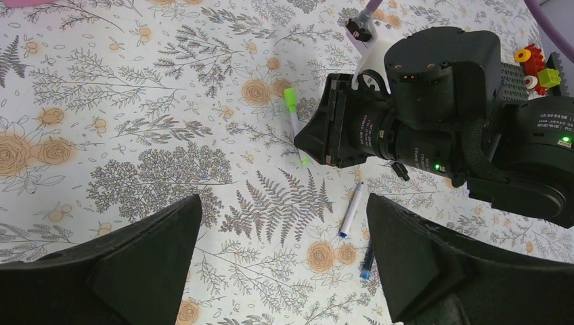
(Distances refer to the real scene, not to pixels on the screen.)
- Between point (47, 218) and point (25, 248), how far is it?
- About 3.1 cm, straight-line.
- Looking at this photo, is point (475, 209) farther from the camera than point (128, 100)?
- yep
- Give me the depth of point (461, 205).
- 49.8 cm from the camera.
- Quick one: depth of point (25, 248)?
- Approximately 27.8 cm.
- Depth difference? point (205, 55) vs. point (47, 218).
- Around 9.7 cm, I think.
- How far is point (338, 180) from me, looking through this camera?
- Approximately 42.0 cm.
